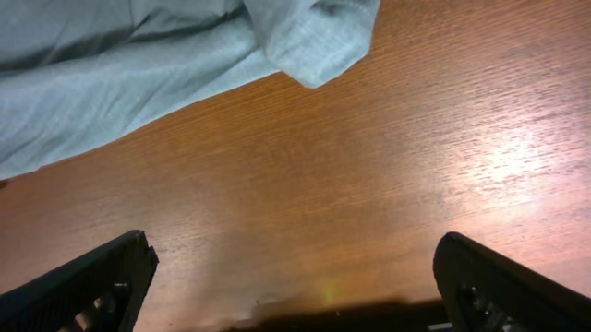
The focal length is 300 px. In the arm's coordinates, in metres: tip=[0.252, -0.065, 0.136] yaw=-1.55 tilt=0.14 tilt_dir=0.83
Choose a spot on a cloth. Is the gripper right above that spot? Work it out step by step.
Cloth: pixel (112, 61)
Where the gripper would land: (313, 147)
Offset right in the image ≈ -0.145 m
Offset up in the image ≈ 0.065 m
Image right, in the arm's axes = (cos(yaw), sin(yaw)) = (cos(-1.55), sin(-1.55)) = (0.021, -1.000)
Image up, in the arm's axes = (-sin(yaw), cos(yaw)) = (1.000, 0.021)
Move = offset right × image right + offset up × image up = -0.145 × (0.021, -1.000) + 0.065 × (1.000, 0.021) = (0.062, 0.146) m
Goal = tip + move = (0.252, -0.065) + (0.062, 0.146) = (0.314, 0.081) m
Length of the move = √(0.062² + 0.146²) = 0.159 m
Lined up (within 0.02 m)? 0.159 ≥ 0.02, so no
